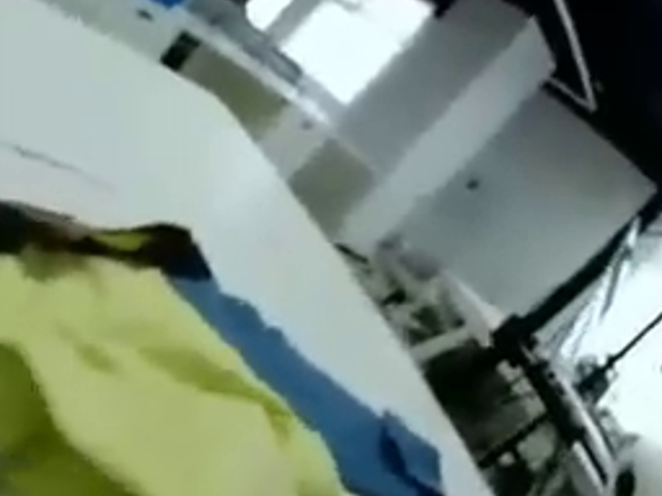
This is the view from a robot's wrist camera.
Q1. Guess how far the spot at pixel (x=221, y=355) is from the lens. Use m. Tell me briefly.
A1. 0.35 m or so.

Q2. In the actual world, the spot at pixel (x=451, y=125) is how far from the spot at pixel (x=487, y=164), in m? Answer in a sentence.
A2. It comes to 0.80 m.

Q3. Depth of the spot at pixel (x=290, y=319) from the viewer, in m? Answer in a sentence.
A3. It's roughly 0.53 m from the lens.

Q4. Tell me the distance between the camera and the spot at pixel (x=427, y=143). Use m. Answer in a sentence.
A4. The spot at pixel (x=427, y=143) sits about 4.09 m away.

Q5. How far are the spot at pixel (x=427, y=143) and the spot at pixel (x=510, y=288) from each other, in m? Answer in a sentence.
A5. It comes to 1.30 m.

